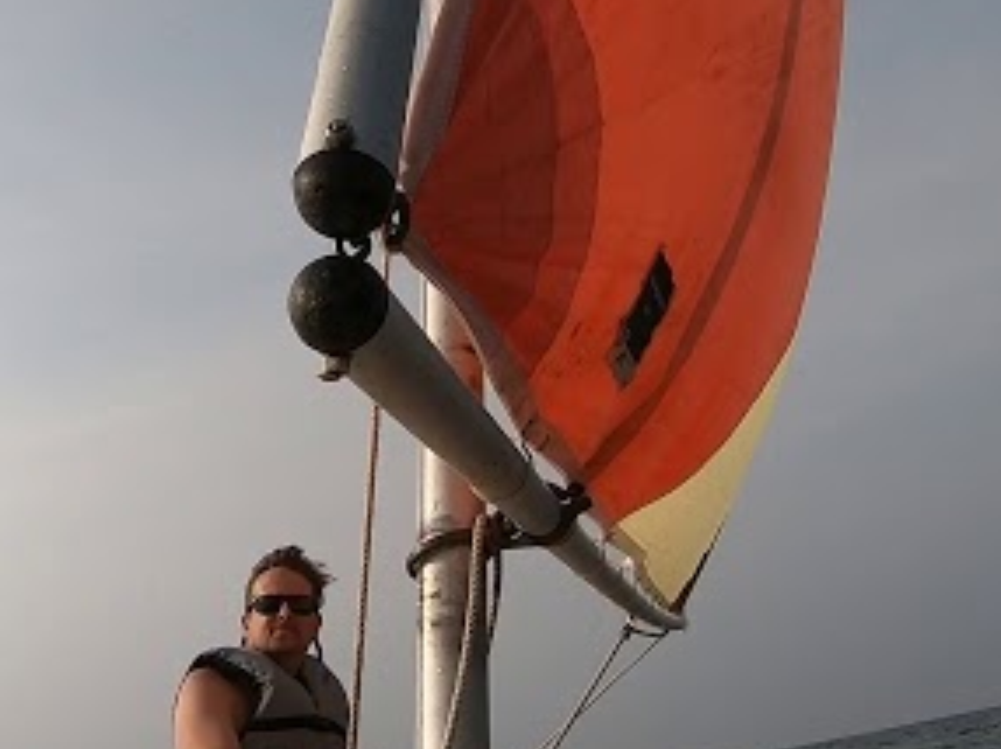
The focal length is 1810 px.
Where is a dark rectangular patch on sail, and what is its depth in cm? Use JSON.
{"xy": [642, 320], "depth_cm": 297.7}
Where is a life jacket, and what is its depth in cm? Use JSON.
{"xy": [278, 743], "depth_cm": 348.1}
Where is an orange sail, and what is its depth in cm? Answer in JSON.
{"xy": [635, 99], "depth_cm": 295.2}
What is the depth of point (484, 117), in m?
2.563
